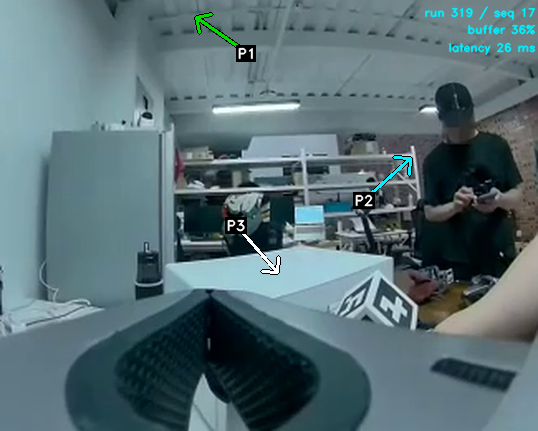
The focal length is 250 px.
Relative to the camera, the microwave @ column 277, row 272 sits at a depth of 0.54 m.
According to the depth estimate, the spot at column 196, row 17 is 1.78 m from the camera.
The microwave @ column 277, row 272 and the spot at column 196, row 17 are 2.38 m apart.
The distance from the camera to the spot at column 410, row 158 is 4.05 m.
